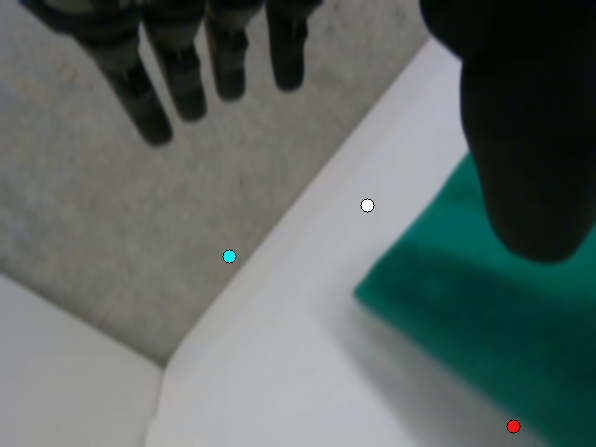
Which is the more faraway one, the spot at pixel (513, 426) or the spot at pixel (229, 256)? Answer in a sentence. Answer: It would be the spot at pixel (229, 256).
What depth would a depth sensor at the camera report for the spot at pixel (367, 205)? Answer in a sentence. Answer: It's roughly 42.4 centimeters from the lens.
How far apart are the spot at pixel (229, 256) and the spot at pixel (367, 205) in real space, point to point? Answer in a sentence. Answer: The distance is about 33.2 centimeters.
